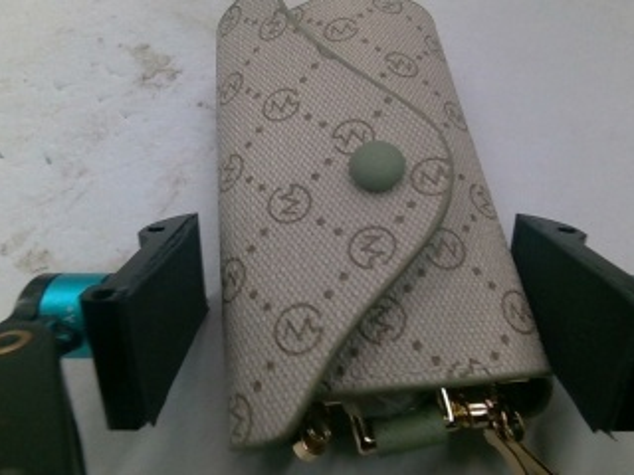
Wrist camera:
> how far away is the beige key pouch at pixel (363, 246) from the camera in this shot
7.6 cm
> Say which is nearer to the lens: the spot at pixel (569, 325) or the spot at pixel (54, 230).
the spot at pixel (569, 325)
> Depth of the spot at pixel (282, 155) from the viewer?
8.7 cm
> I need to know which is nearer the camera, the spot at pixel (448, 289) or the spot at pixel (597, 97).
the spot at pixel (448, 289)
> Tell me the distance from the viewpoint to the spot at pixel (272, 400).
6.7 cm
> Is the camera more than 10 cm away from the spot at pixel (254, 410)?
no
